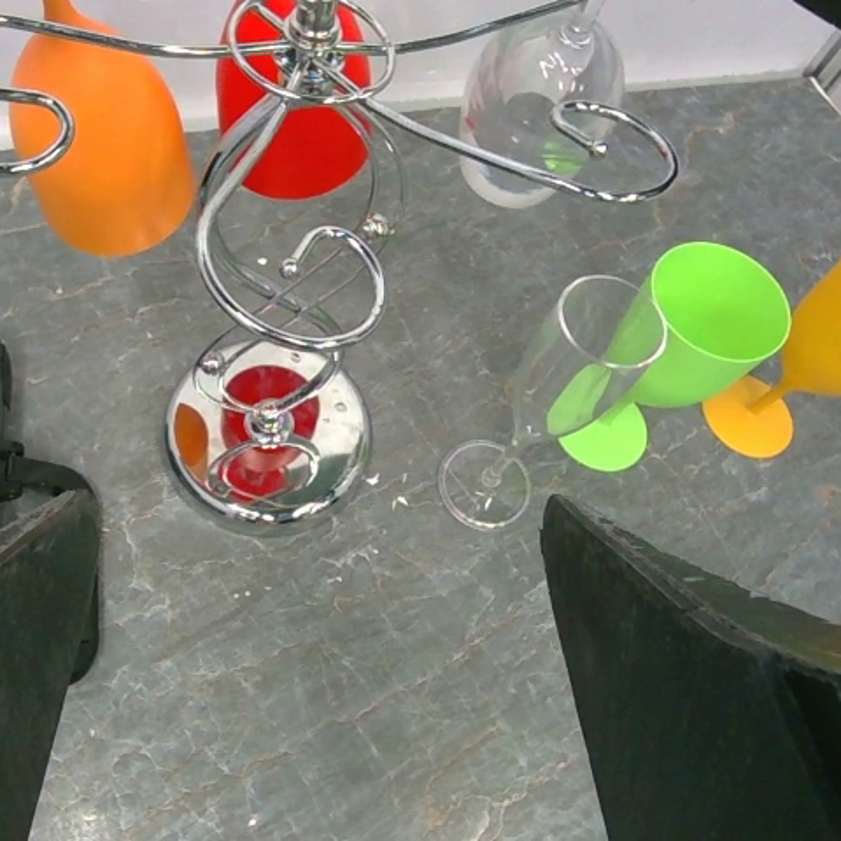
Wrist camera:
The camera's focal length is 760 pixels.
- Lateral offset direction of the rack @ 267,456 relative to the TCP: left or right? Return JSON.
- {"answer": "left"}
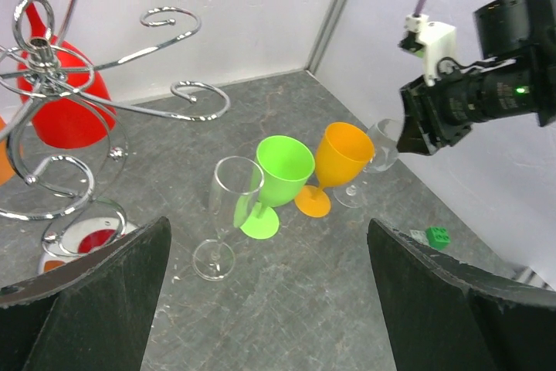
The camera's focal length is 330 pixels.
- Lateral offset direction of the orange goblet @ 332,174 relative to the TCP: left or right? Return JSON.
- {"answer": "right"}
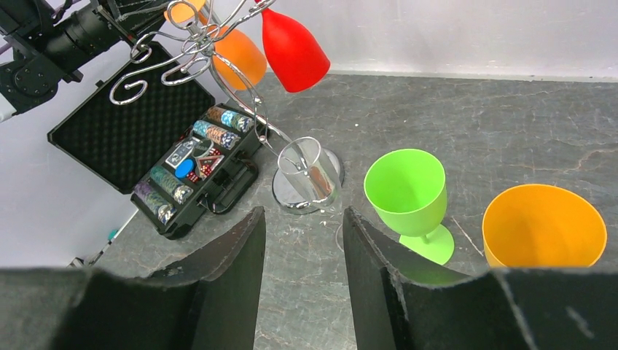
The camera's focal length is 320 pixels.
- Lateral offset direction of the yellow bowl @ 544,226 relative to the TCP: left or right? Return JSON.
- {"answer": "right"}
